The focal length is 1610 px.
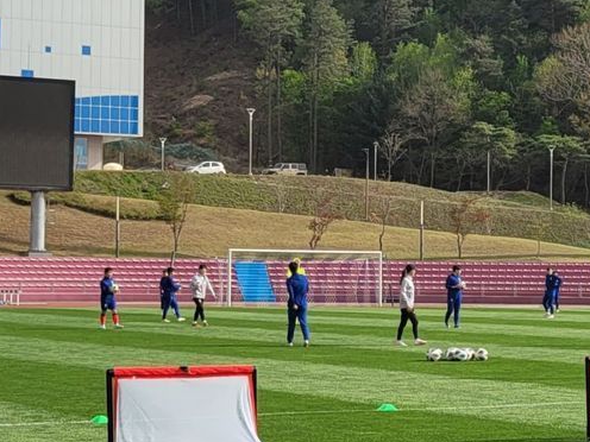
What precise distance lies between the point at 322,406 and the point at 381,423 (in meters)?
2.07

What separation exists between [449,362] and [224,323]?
17022mm

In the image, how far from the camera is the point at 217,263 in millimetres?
72516

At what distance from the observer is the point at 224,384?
1407 centimetres

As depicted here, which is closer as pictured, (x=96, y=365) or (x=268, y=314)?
(x=96, y=365)

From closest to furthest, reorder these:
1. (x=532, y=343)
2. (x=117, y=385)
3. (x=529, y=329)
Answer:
(x=117, y=385) < (x=532, y=343) < (x=529, y=329)

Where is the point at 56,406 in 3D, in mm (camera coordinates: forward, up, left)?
(19470, -2213, 2820)

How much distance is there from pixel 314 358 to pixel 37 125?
41130 mm

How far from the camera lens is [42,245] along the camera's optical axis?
248ft

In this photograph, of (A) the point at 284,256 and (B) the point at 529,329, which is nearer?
(B) the point at 529,329

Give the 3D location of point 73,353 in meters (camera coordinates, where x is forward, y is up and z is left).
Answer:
(29.97, -2.43, 4.04)

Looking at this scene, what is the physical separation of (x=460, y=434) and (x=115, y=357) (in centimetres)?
1381

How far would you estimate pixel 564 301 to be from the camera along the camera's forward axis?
213 ft

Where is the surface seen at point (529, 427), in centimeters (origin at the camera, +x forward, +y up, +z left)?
(1671, -217, -246)

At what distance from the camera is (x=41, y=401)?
66.4 ft

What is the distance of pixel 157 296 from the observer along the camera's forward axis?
68.0 m

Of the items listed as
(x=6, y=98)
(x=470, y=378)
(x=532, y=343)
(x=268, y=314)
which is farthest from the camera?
(x=6, y=98)

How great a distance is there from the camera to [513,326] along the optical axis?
41.6 meters

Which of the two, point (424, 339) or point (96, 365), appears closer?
point (96, 365)

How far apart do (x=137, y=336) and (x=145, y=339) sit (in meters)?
1.04

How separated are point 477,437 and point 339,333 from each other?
2158 centimetres

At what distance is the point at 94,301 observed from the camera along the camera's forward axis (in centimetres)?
6541

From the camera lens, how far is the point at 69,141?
223 ft
